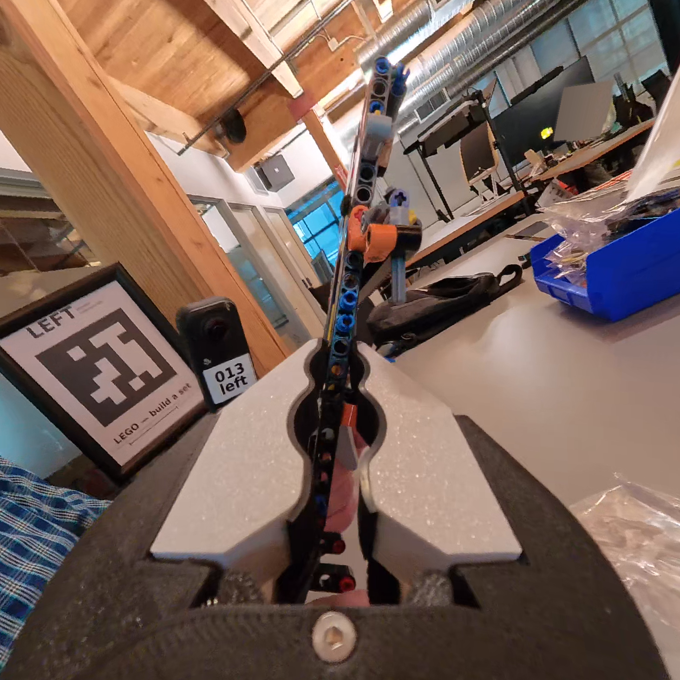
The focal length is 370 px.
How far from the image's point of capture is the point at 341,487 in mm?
247

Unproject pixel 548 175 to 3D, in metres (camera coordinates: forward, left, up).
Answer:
(4.437, -2.332, 1.794)

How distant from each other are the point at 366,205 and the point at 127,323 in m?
0.666

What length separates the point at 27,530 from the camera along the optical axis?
255mm

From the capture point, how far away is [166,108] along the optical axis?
4.251 metres

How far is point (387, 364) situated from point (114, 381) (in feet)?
2.200

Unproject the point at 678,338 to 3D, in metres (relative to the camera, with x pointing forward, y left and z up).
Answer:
(0.398, -0.356, -0.002)

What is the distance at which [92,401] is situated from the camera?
616 millimetres

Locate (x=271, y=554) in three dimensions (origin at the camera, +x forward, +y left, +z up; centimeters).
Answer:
(6.5, 1.3, -4.0)

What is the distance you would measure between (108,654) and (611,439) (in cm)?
38.9

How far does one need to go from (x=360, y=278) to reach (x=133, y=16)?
419.1 cm

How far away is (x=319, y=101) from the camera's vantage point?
5133 mm

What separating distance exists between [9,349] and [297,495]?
2.306 feet

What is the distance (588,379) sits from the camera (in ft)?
1.370

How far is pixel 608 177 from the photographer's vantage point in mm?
4606

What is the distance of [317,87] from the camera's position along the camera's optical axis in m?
5.010

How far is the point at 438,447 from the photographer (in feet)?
0.271

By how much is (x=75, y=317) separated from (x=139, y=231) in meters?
0.220
